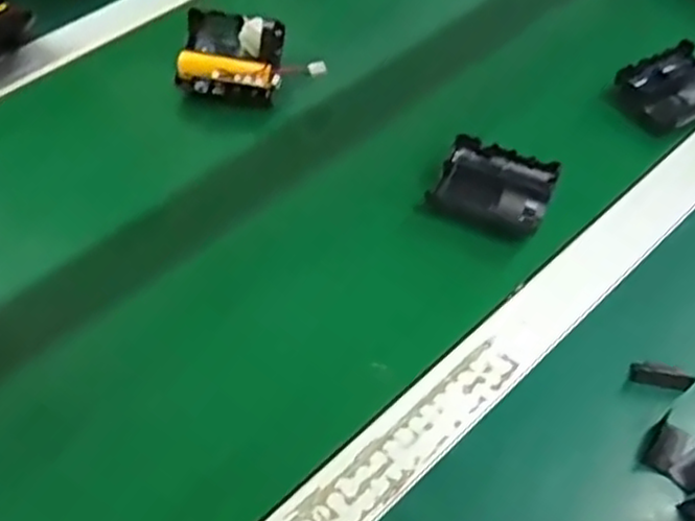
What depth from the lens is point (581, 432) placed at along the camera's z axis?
61.5 centimetres

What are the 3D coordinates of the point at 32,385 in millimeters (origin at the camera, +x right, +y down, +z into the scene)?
(-216, 87, 486)

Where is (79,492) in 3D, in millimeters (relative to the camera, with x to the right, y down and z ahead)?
(-184, 160, 481)

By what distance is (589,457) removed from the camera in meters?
0.615

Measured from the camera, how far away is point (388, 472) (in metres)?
0.396

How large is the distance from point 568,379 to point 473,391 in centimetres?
21.1

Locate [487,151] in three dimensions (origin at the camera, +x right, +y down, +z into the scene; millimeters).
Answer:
(101, -77, 530)

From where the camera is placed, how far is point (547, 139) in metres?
0.706

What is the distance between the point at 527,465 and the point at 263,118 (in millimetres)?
376

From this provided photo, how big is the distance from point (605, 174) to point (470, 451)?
29.4 cm

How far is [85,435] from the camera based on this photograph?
496mm

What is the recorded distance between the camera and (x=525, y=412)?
2.062 feet

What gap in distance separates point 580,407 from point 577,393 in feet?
0.044

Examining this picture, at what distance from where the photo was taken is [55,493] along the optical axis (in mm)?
475

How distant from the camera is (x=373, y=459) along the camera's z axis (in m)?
0.401

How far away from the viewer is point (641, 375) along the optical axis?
437 mm
